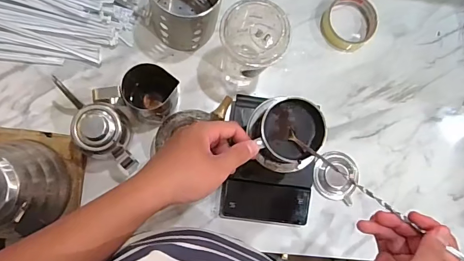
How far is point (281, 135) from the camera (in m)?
0.428
